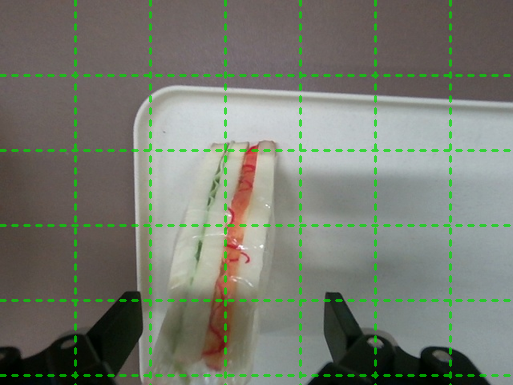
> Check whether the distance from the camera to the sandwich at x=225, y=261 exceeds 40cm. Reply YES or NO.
NO
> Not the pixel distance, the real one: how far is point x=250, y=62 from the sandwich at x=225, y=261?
Just about 13.6cm.
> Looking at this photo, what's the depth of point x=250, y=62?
About 21.1cm from the camera.
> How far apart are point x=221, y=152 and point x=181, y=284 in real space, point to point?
Around 9.6cm.
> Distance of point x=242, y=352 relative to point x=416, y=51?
Looks like 20.4cm.
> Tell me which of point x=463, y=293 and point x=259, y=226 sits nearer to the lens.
Point x=259, y=226 is the nearer one.
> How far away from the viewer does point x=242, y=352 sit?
It's roughly 14.7cm from the lens.
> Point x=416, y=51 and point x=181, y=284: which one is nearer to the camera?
Point x=181, y=284 is the nearer one.
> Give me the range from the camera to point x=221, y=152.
Close to 21.2cm.
